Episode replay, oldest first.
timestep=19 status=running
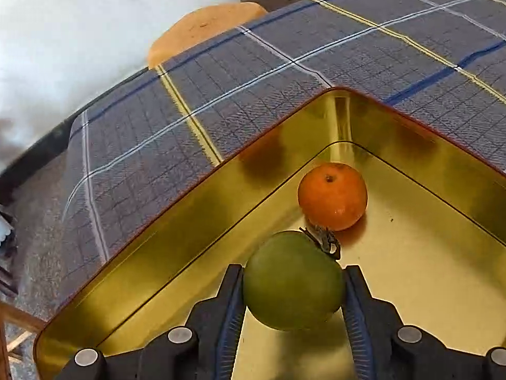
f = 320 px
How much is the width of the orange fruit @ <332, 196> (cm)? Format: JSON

{"result_cm": 3.8}

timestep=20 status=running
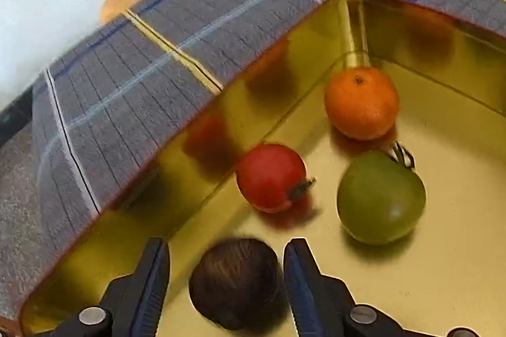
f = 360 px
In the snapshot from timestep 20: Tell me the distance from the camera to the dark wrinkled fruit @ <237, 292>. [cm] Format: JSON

{"result_cm": 12.2}

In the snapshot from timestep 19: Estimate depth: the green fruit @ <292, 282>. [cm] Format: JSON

{"result_cm": 10.2}

